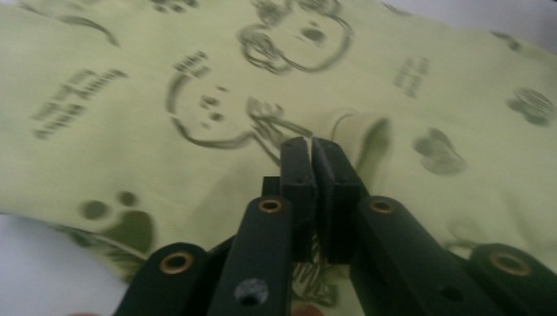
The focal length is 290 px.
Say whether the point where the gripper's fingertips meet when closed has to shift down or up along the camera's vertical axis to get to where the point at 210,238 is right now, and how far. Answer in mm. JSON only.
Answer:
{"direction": "down", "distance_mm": 23}

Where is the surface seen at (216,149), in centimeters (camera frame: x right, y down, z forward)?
(-3.0, -0.4, 13.6)

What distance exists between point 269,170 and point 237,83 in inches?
2.33

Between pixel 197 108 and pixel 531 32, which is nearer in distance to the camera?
pixel 197 108

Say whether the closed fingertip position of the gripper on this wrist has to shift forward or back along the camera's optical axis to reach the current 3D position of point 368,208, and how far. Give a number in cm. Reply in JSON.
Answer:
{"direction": "back", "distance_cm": 4.1}

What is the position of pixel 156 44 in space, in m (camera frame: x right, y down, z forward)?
(-0.072, -0.067, 0.167)

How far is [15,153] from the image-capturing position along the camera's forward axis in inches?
4.79

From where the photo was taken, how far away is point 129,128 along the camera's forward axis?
13.3 cm

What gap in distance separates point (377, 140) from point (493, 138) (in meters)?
0.074

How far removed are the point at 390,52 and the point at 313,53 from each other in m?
0.057

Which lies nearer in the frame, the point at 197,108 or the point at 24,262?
the point at 24,262

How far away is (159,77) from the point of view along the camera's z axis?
154 millimetres

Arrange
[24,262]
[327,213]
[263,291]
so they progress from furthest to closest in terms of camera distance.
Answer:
[24,262], [327,213], [263,291]

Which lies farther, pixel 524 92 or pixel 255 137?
pixel 524 92

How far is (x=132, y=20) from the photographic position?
17.6 centimetres

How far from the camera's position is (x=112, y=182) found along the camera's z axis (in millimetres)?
120

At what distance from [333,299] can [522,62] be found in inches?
8.70

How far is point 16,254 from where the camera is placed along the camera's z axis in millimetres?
106

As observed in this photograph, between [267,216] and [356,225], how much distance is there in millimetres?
23

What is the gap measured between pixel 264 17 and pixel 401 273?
7.56 inches

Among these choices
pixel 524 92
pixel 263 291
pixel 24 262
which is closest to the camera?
pixel 263 291

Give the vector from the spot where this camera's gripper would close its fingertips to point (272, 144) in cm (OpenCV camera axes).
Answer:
(-1.3, -1.4, 2.8)

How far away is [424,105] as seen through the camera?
0.563 feet

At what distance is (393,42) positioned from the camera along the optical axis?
0.663 ft

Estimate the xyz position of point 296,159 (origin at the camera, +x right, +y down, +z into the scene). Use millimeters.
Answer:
(6, 1, 93)

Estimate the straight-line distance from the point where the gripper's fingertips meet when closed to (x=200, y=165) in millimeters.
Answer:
48

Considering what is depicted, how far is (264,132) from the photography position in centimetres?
14.5
